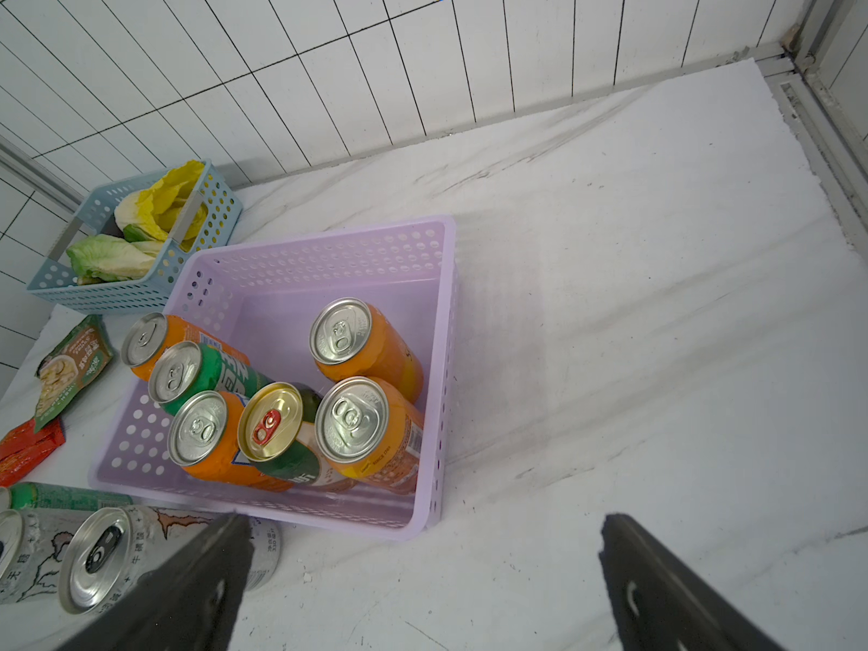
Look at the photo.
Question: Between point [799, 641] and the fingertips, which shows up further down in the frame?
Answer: point [799, 641]

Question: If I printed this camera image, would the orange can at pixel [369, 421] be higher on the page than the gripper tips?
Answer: yes

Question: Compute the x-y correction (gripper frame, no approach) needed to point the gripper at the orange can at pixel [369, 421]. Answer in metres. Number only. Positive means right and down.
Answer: [-0.038, 0.071]

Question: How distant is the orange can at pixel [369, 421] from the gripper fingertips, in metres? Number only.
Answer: 0.149

